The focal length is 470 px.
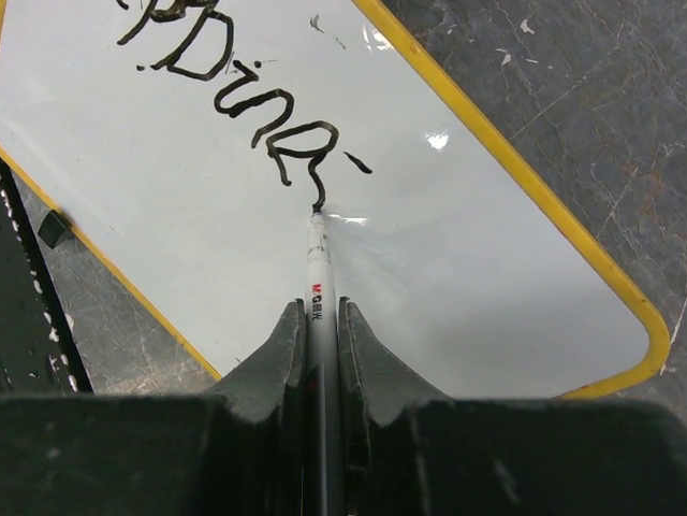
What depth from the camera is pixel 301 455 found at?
9.6 centimetres

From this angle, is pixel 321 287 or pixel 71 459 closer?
pixel 71 459

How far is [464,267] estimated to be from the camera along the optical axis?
174 millimetres

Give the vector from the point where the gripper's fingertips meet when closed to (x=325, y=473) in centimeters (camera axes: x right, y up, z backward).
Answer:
(0.2, -2.6, 5.7)

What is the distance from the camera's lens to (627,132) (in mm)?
319

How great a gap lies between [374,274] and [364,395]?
118 millimetres

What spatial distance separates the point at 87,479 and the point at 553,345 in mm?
172

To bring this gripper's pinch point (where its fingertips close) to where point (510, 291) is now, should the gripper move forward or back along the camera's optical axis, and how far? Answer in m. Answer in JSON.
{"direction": "forward", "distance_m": 0.021}

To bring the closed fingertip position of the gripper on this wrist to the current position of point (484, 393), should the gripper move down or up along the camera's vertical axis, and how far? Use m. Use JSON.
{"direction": "down", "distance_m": 0.040}

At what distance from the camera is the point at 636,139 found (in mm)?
319

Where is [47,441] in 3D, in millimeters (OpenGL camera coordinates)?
(-21, -13, -32)

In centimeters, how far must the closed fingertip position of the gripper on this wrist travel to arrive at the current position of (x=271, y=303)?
8.3

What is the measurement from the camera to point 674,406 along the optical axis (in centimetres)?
32.9

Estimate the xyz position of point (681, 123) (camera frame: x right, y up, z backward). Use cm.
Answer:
(23.0, 9.2, -32.1)

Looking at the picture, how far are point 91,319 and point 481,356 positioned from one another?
0.800ft

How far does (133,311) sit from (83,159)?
105 mm

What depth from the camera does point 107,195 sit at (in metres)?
0.24

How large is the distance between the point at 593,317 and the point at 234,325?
16.7 centimetres

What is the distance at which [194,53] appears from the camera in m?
0.18

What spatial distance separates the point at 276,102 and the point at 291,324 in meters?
0.10

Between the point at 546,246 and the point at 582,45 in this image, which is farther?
the point at 582,45

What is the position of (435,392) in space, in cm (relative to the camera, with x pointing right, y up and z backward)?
(1.5, -2.2, -7.7)

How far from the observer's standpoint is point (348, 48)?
0.507 feet

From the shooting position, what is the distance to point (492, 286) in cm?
17.3

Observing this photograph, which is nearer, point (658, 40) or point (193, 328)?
point (193, 328)

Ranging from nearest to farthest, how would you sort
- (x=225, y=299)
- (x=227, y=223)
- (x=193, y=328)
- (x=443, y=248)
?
1. (x=443, y=248)
2. (x=227, y=223)
3. (x=225, y=299)
4. (x=193, y=328)

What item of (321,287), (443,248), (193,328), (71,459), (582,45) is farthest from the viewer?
(582,45)
